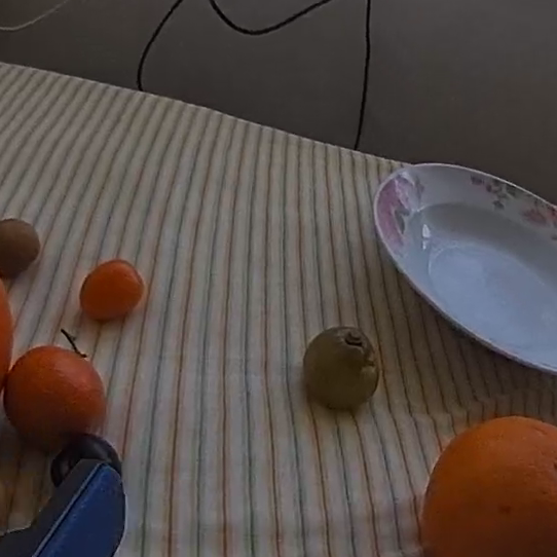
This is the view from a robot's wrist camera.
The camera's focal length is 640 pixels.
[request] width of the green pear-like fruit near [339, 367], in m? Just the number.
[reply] 0.03
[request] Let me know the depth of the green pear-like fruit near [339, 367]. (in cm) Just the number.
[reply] 25
